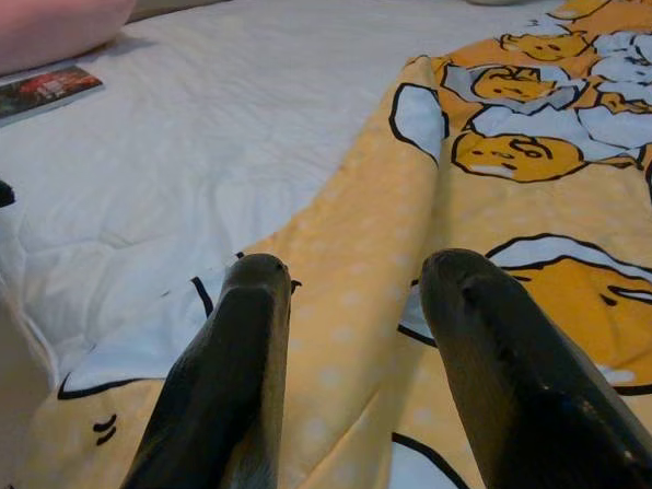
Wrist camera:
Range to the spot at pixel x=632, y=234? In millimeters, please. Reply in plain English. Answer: From the lens, the spot at pixel x=632, y=234 is about 360 mm away.
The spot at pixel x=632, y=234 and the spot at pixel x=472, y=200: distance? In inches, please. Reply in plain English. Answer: Going straight from the spot at pixel x=632, y=234 to the spot at pixel x=472, y=200 covers 5 in.
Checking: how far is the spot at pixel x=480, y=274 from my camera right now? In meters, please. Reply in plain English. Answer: Along the camera's viewing axis, the spot at pixel x=480, y=274 is 0.08 m out.
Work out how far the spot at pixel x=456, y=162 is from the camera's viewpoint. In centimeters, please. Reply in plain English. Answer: From the lens, the spot at pixel x=456, y=162 is about 47 cm away.
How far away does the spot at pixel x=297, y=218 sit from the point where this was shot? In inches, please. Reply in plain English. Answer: From the viewpoint of this photo, the spot at pixel x=297, y=218 is 16 in away.
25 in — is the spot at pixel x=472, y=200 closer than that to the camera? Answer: yes
